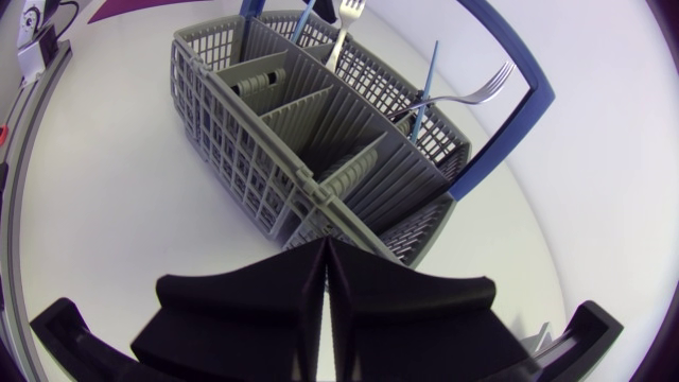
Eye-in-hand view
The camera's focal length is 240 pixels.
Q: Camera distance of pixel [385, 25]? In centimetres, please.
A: 67.2 centimetres
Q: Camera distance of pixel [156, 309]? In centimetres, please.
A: 13.3 centimetres
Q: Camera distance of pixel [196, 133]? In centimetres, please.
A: 19.3 centimetres
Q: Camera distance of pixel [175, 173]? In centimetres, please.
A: 19.7 centimetres
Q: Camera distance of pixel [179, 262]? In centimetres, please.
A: 16.1 centimetres
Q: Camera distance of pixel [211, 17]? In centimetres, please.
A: 36.3 centimetres
